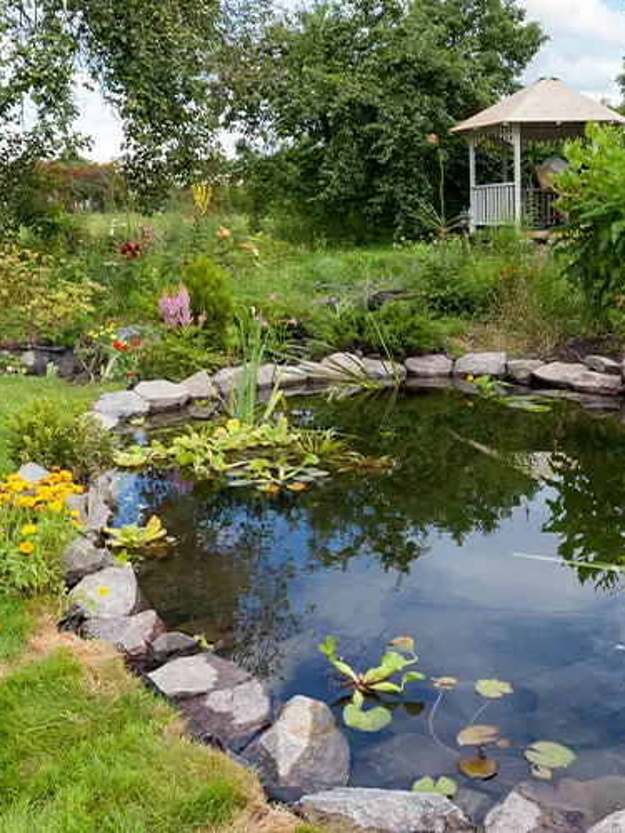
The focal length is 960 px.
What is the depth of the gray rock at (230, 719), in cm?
241.7
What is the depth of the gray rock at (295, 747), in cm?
226.6
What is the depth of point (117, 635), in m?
2.852
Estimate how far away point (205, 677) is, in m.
2.588
